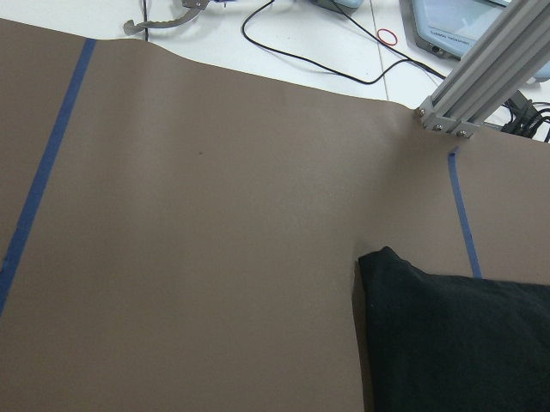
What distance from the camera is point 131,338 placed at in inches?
11.00

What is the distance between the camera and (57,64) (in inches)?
14.65

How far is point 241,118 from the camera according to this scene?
40.3 cm

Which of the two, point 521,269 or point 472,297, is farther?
point 521,269

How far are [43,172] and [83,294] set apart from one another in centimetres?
10.9

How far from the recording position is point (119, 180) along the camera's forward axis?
1.095 feet

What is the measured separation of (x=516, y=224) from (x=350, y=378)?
0.876ft

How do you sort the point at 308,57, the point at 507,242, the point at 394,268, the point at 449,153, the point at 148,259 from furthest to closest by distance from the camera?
the point at 308,57 > the point at 449,153 > the point at 507,242 > the point at 394,268 > the point at 148,259

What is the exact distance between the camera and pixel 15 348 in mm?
258

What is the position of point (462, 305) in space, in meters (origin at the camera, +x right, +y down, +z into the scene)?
(0.165, 0.086, 0.351)

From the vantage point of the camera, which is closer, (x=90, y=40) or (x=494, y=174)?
(x=90, y=40)

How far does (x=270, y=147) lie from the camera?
0.395m

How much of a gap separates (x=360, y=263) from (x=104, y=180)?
23.0 cm

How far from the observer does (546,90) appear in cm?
79.3

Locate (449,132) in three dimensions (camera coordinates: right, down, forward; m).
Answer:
(0.204, -0.089, 0.470)

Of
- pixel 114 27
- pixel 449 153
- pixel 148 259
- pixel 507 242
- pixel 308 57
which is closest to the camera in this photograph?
pixel 148 259

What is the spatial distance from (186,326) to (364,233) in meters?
0.182

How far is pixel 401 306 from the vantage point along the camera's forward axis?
0.336 m

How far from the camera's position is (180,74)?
1.341 ft

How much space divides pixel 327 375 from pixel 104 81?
328mm

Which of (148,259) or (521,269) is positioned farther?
(521,269)

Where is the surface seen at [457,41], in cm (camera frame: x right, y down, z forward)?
(33.7, -31.0, 73.9)

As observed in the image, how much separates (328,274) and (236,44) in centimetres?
42.0
